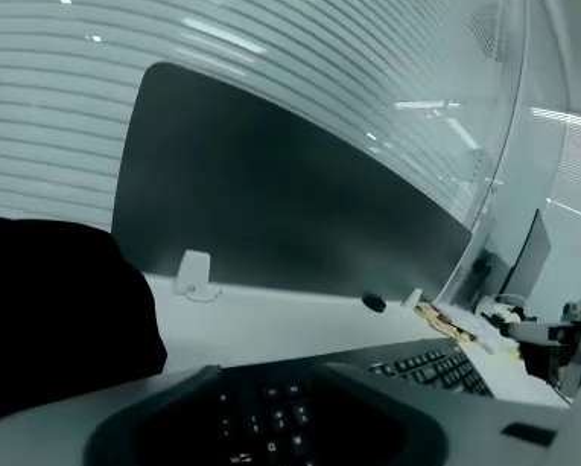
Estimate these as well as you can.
the surface at (250,315) depth from viewpoint: 11 inches
depth reading for the surface at (422,163): 17 inches
the surface at (318,150) z distance from camera: 11 inches
straight-line distance the surface at (318,150) to the surface at (422,163): 12 inches
d(the surface at (250,315), the surface at (405,174)): 15 inches
